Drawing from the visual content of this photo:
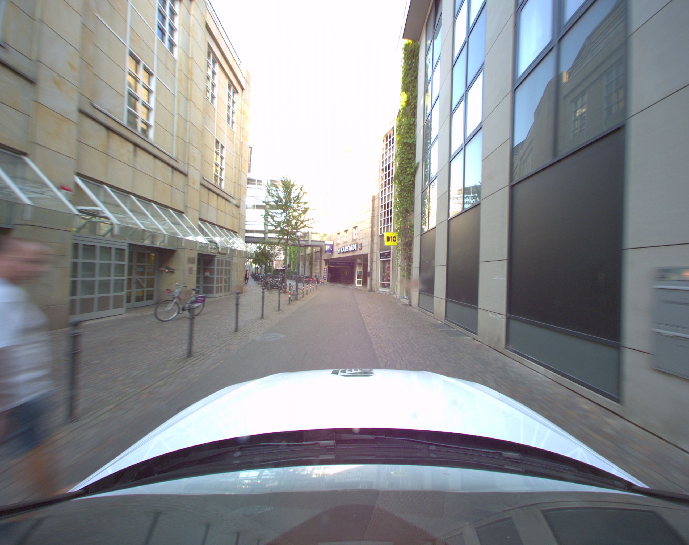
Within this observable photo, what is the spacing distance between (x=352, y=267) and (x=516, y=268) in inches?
1245

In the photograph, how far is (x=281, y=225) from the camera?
18.5 metres

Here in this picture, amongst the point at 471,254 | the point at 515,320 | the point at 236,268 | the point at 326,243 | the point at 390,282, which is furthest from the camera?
the point at 326,243

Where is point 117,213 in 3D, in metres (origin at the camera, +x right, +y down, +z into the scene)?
(-7.21, -1.75, 8.02)

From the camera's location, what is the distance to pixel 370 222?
22.0 metres

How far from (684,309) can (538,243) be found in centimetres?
194

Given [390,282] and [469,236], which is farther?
[390,282]

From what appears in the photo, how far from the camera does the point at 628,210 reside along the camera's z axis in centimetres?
267

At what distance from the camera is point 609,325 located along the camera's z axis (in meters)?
2.87

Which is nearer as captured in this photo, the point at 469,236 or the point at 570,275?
the point at 570,275

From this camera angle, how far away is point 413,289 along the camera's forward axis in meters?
11.5

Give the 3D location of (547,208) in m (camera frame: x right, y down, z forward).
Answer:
(2.94, -0.91, 3.82)

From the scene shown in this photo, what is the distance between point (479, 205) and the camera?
5757mm

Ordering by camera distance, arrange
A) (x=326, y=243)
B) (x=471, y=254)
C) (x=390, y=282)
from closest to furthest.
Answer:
1. (x=471, y=254)
2. (x=390, y=282)
3. (x=326, y=243)

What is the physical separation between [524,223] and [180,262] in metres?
12.0

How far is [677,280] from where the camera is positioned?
87.6 inches

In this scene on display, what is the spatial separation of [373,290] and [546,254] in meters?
17.9

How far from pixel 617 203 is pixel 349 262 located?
3320 cm

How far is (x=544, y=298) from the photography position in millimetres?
3846

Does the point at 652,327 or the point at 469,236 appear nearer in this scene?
the point at 652,327

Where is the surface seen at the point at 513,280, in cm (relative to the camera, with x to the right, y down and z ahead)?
(292, 16, 456)

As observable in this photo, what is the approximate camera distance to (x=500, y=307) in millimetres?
4859

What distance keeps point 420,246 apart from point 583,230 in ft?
24.9
